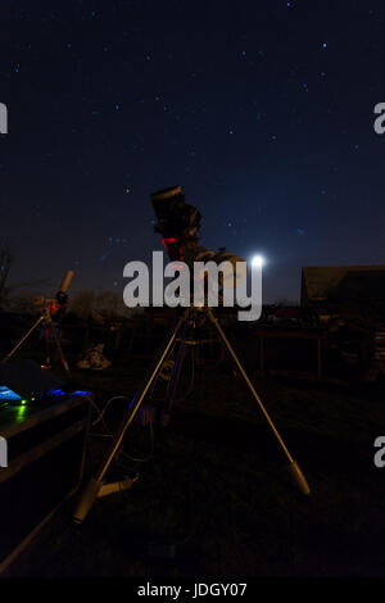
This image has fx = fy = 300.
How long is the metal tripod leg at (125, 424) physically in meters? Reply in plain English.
I make the metal tripod leg at (125, 424) about 0.97 metres.
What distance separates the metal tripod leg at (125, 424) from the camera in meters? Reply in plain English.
1.25 metres.
